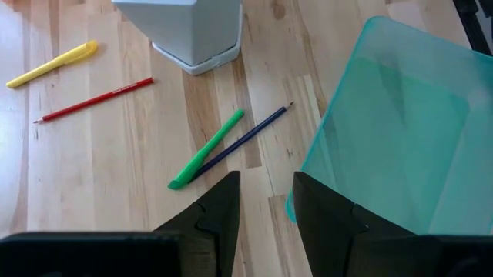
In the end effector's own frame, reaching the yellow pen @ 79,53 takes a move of 256mm left, 52mm up and 283mm forward.
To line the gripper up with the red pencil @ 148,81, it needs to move 151mm left.
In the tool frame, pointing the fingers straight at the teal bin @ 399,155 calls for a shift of 183mm right and 70mm down.
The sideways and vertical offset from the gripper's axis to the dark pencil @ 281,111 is 33mm right and 21mm down.
